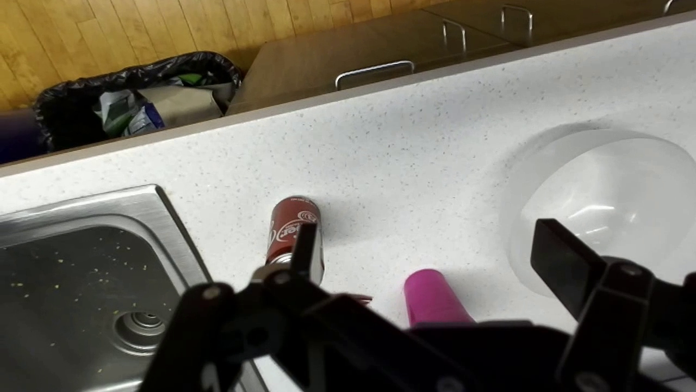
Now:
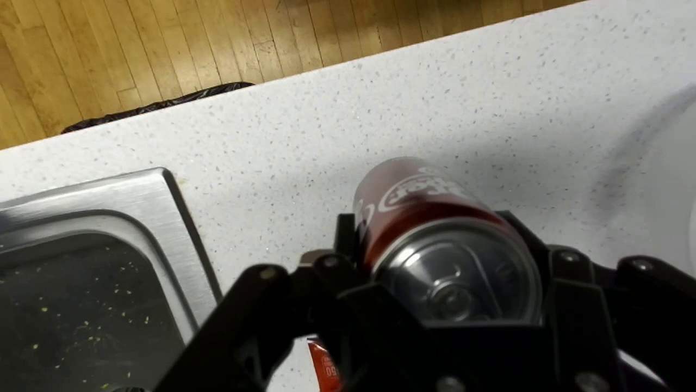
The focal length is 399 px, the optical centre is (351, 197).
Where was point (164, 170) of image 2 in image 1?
[156, 186]
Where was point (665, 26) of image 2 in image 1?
[530, 90]
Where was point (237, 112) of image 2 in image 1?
[209, 147]
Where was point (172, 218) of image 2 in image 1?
[165, 218]
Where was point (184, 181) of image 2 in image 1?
[172, 193]
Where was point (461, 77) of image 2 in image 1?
[378, 123]
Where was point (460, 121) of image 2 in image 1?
[377, 152]
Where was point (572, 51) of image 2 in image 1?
[461, 107]
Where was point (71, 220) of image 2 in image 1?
[88, 220]
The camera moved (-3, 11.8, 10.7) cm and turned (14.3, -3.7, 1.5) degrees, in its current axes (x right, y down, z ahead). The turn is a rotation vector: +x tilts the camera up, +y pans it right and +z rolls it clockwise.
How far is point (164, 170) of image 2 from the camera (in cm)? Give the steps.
In image 1: (156, 186)
Lens distortion: small
Without the rotation = (156, 186) rotated by (-14.3, 3.7, -1.5) degrees = (184, 291)
Disparity in y = 291 - 170 = 121 px
Pixels from centre = 291 - 197 = 94 px
Depth = (focal length * move down - pixels from centre * move ahead) / disparity = (399 * 11.8 - 94 * 10.7) / 121 = (4708.2 - 1005.8) / 121 = 3702.4 / 121 = 30.6 cm
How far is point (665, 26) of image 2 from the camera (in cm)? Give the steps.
In image 1: (530, 90)
Lens distortion: small
Without the rotation = (530, 90) rotated by (-14.3, 3.7, -1.5) degrees = (553, 185)
Disparity in y = 185 - 26 = 159 px
Pixels from centre = 185 - 197 = -12 px
Depth = (focal length * move down - pixels from centre * move ahead) / disparity = (399 * 11.8 - (-12) * 10.7) / 159 = (4708.2 - (-128.4)) / 159 = 4836.6 / 159 = 30.4 cm
